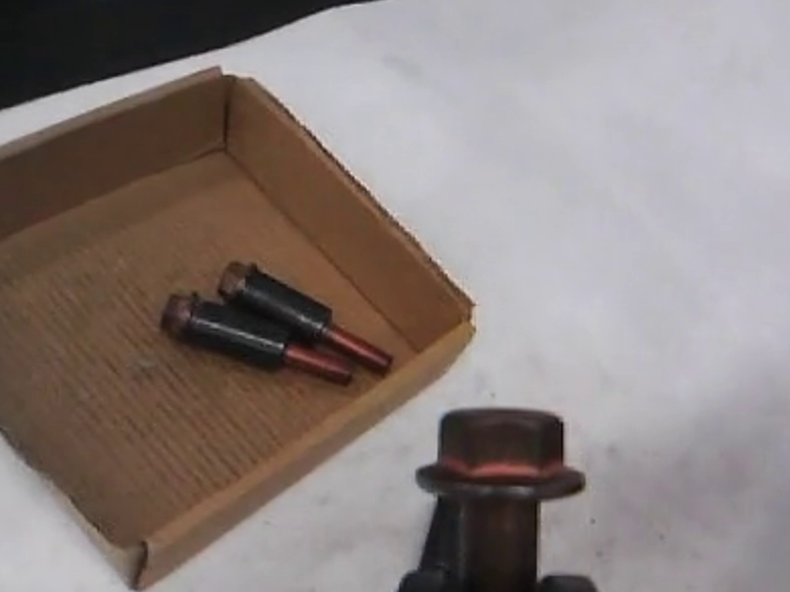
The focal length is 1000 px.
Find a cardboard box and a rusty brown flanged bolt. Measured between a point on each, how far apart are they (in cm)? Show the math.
Cardboard box: at (39, 256), depth ≈ 38.6 cm
Rusty brown flanged bolt: at (497, 465), depth ≈ 11.1 cm
Offset across the image ≈ 17.9 cm
Depth offset = 38.6 - 11.1 = 27.5 cm
Straight-line distance = √(offset across the image² + depth offset²) = √(17.9² + 27.5²) = 32.8 cm
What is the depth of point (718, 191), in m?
0.543
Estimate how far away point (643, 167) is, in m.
0.533
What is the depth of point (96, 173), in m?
0.398
